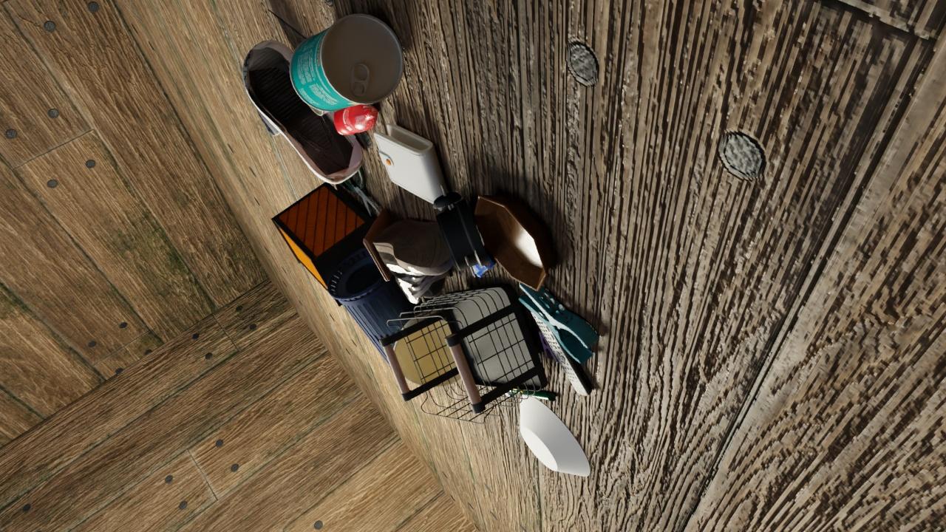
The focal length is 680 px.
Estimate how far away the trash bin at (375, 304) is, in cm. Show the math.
Edge pixels: (341, 262), (398, 330)
Actual size across the line of sight: about 17.1 cm
Size in pixels = sqrt((398 - 341)^2 + (330 - 262)^2) = 89 px
Depth = focal length * actual size / size in pixels = 680 * 17.1 / 89 = 130.7 cm
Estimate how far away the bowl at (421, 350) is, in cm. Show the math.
Edge pixels: (396, 359), (451, 331)
Actual size across the line of sight: about 11.1 cm
Size in pixels = sqrt((451 - 396)^2 + (359 - 331)^2) = 62 px
Depth = focal length * actual size / size in pixels = 680 * 11.1 / 62 = 121.7 cm
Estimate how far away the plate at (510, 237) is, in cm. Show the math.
Edge pixels: (478, 196), (550, 268)
Actual size across the line of sight: about 12.1 cm
Size in pixels = sqrt((550 - 478)^2 + (268 - 196)^2) = 102 px
Depth = focal length * actual size / size in pixels = 680 * 12.1 / 102 = 80.7 cm
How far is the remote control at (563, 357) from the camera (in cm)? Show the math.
Edge pixels: (538, 315), (585, 396)
Actual size across the line of sight: about 12.6 cm
Size in pixels = sqrt((585 - 538)^2 + (396 - 315)^2) = 94 px
Depth = focal length * actual size / size in pixels = 680 * 12.6 / 94 = 91.1 cm
